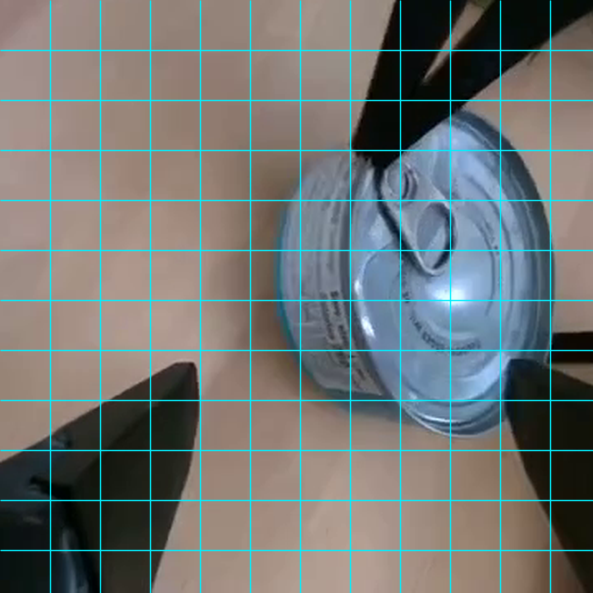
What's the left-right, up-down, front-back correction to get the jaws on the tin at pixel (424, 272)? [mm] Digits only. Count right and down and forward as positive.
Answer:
[21, -14, 32]
